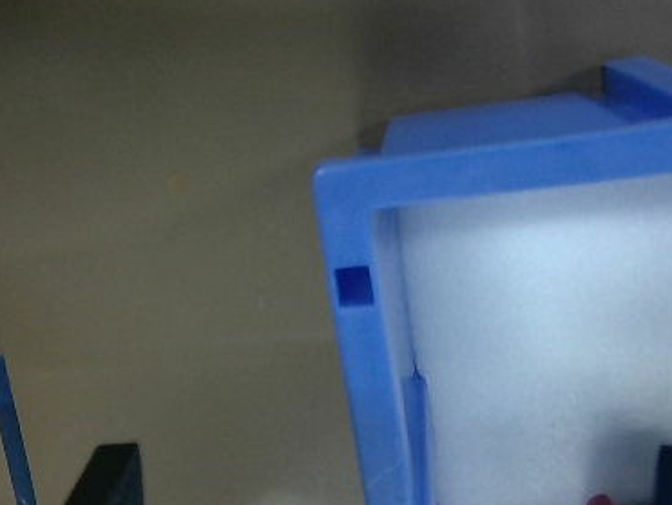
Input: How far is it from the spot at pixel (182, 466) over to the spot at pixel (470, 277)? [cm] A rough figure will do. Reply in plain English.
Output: Just about 15 cm.
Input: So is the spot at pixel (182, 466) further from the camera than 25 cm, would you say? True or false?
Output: True.
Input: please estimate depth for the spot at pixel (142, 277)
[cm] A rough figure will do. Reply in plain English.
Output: Roughly 35 cm.
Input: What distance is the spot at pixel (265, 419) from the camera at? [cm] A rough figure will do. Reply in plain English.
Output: The camera is 36 cm from the spot at pixel (265, 419).
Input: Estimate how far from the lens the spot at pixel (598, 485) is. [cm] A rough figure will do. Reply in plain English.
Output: I'd say 34 cm.
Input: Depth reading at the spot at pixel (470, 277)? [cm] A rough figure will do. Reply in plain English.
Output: The depth is 33 cm.
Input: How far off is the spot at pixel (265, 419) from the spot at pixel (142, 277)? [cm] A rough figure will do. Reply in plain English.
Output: approx 8 cm
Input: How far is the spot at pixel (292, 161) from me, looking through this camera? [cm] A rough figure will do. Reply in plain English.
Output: The spot at pixel (292, 161) sits about 33 cm away.
